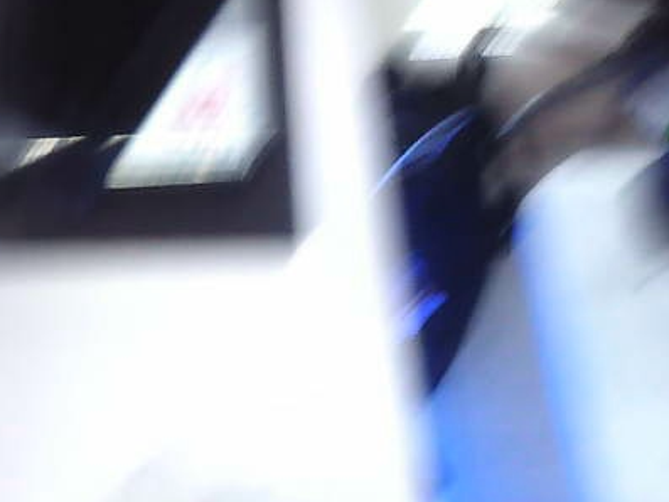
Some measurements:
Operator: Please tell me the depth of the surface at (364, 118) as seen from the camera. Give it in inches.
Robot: ~19.3 in
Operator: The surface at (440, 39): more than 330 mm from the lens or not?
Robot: Yes
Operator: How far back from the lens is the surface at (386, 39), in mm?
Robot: ~531 mm
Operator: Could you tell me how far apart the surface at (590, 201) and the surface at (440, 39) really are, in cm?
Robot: ~15.7 cm
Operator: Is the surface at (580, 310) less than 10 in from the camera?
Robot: No
